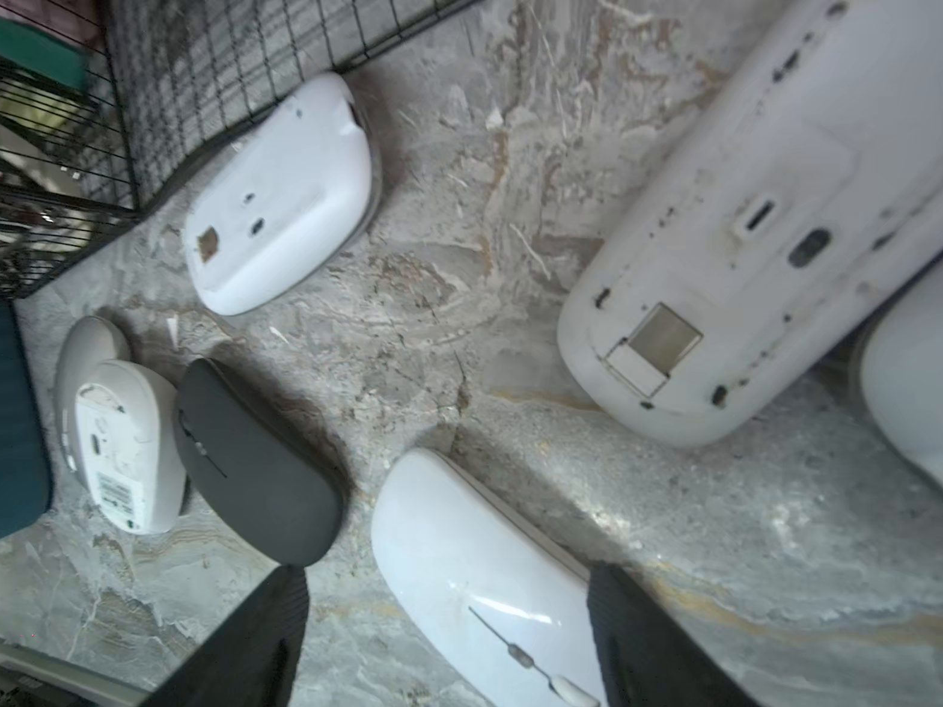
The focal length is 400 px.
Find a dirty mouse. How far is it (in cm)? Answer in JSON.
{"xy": [740, 249], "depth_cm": 9.6}
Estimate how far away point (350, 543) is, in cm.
19.4
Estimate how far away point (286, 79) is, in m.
0.18
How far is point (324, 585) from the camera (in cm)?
20.4
